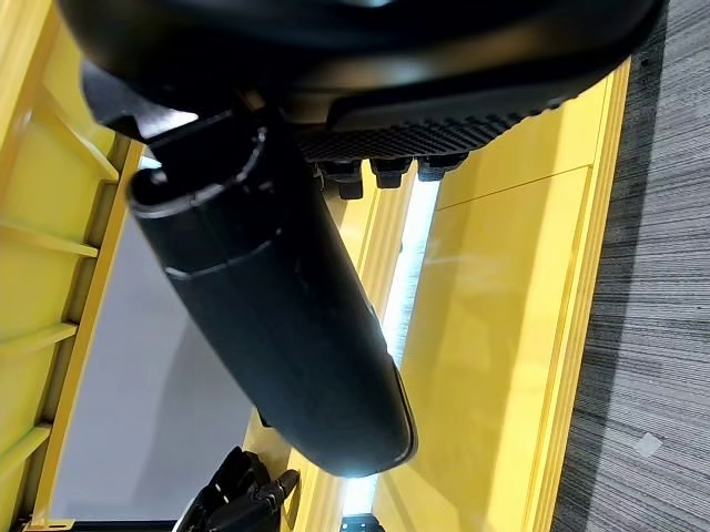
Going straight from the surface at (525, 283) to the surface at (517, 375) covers 17.7 cm.
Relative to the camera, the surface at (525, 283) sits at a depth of 65.5 cm.
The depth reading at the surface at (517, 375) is 61.7 cm.
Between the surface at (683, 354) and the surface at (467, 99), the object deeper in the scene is the surface at (683, 354).
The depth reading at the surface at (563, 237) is 60.7 cm.
